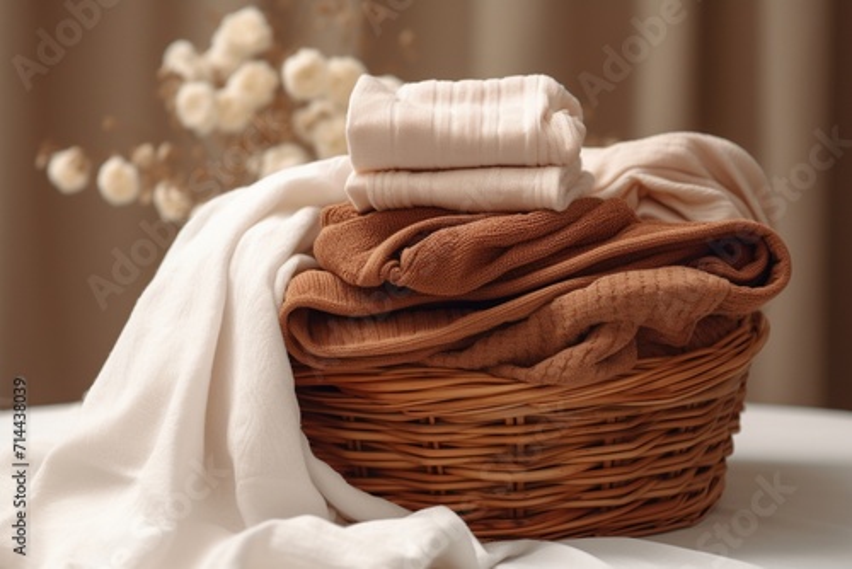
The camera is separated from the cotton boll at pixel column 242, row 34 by 2.0 metres.
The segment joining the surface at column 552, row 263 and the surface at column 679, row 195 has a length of 0.2 metres.
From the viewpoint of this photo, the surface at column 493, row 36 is 2.6 metres away.
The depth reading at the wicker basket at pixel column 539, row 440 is 1.5 metres.
